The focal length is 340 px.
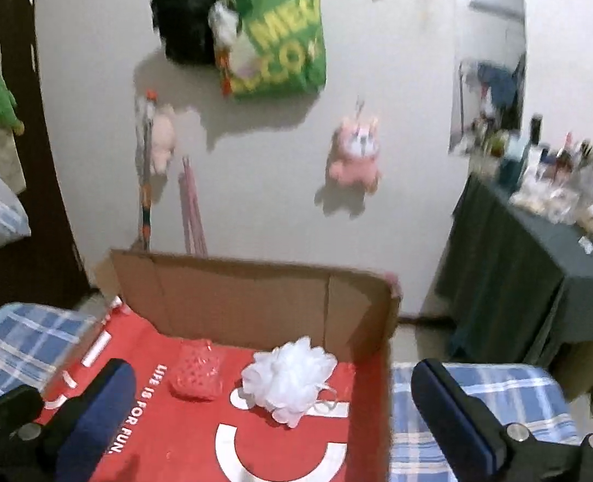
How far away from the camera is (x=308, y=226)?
51.55 inches

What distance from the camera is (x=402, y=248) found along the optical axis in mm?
1297

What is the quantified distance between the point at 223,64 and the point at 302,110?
320mm

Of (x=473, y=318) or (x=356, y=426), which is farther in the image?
(x=473, y=318)

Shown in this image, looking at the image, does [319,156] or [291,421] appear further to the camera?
[319,156]

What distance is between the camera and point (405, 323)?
1469 mm

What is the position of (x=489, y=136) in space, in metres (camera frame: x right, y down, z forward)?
(0.694, -0.382, 1.018)

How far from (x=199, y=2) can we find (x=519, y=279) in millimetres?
1161

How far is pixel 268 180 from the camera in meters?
1.242

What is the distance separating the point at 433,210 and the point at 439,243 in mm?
149

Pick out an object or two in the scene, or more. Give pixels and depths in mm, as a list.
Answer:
- pouf (290, 378): 312 mm
- red ball (197, 373): 326 mm
- box (244, 302): 384 mm
- plaid cloth (424, 469): 265 mm

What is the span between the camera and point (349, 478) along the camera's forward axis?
25.9 cm

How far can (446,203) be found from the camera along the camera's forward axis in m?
1.184

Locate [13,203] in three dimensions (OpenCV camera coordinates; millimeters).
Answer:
(-1082, -172, 948)

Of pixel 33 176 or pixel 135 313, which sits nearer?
pixel 135 313

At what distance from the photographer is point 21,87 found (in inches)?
39.12

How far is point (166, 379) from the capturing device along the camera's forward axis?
0.369 meters

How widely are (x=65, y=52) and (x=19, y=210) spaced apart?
726mm
